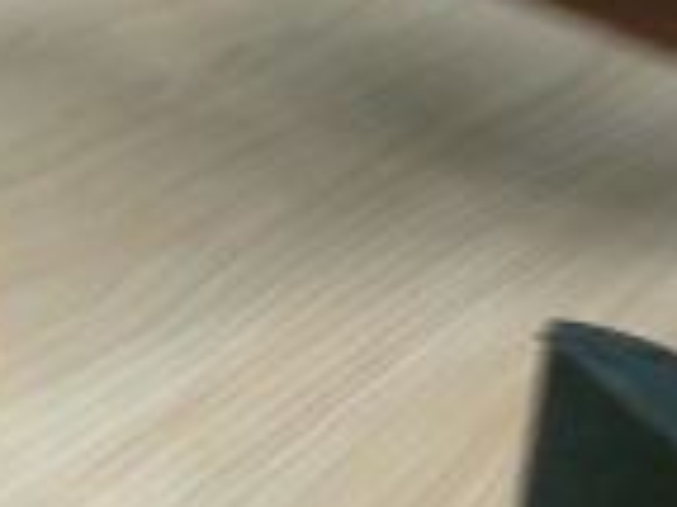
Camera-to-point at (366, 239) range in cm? 33.1 cm.
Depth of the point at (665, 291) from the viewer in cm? I'd say 33.0 cm.
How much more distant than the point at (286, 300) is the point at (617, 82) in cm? It's 16.5 cm farther away.
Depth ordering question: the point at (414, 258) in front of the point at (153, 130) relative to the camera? yes
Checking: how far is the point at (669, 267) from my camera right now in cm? The point at (669, 267) sits about 34.3 cm away.
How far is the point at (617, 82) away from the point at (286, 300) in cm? About 22.4 cm, straight-line.
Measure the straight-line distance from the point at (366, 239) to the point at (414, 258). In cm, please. Approximately 1.6 cm.
